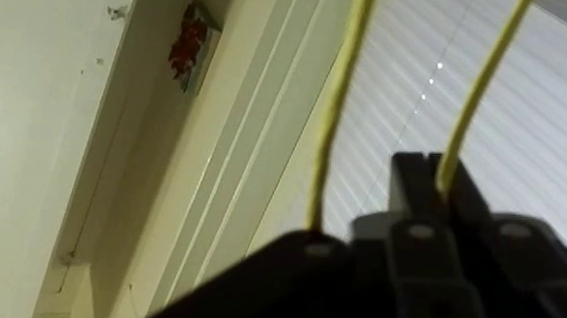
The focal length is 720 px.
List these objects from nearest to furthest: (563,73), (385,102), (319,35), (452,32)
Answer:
(563,73)
(452,32)
(385,102)
(319,35)

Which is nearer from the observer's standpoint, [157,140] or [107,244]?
[157,140]

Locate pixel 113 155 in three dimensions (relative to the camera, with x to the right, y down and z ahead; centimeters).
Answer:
(-34.5, -0.8, 147.4)

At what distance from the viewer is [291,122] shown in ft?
3.601

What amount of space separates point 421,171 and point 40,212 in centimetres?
119.8

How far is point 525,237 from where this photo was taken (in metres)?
0.125

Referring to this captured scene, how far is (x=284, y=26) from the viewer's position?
3.345 ft

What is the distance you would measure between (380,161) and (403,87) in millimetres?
98

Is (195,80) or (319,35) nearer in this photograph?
(319,35)

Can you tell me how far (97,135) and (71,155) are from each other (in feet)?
0.761

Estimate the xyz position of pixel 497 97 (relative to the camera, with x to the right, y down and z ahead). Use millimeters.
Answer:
(221, -64, 739)

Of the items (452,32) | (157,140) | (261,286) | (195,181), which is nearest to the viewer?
(261,286)

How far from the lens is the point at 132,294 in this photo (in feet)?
4.479

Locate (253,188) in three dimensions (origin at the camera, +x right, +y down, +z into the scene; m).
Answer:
(-0.048, 0.047, 1.155)

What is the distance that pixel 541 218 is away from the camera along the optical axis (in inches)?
26.51

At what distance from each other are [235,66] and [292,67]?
9.4 cm

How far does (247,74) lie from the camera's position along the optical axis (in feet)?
3.459

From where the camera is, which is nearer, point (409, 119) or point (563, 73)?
point (563, 73)

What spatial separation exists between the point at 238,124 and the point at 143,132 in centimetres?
37.9

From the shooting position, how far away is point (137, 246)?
137.6cm

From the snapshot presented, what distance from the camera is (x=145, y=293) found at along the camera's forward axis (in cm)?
130.2

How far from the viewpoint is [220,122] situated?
3.648 feet

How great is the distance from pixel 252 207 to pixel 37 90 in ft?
1.285
